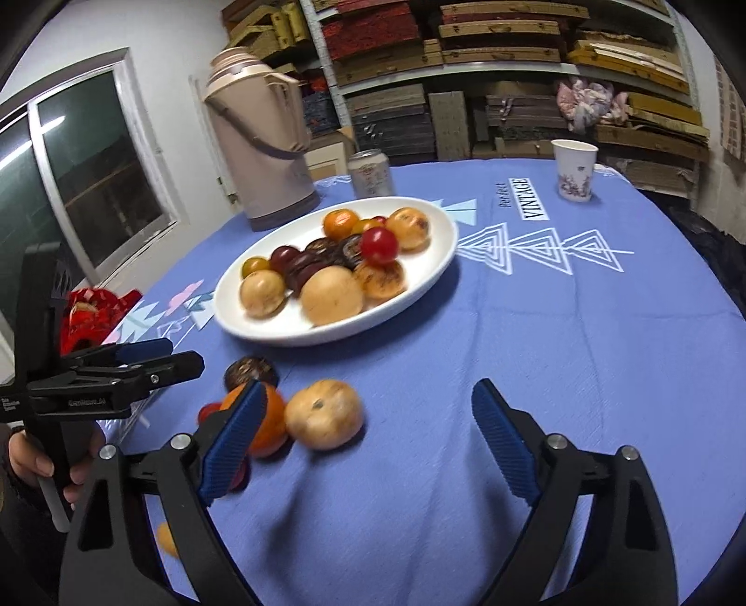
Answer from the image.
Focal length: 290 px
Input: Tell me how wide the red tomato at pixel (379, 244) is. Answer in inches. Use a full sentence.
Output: The real-world width of the red tomato at pixel (379, 244) is close to 1 in.
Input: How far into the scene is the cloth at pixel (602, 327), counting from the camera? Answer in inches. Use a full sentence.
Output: Seen from the camera, the cloth at pixel (602, 327) lies at a depth of 6 in.
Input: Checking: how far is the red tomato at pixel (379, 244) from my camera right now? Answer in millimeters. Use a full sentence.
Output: In this image, the depth of the red tomato at pixel (379, 244) is roughly 204 mm.
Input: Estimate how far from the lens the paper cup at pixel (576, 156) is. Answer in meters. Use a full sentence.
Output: The depth of the paper cup at pixel (576, 156) is 0.27 m.
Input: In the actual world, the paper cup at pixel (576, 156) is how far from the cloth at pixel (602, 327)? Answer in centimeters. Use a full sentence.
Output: The vector from the paper cup at pixel (576, 156) to the cloth at pixel (602, 327) has a length of 27 cm.
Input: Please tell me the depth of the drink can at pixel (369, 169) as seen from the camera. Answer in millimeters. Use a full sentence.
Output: From the lens, the drink can at pixel (369, 169) is about 388 mm away.
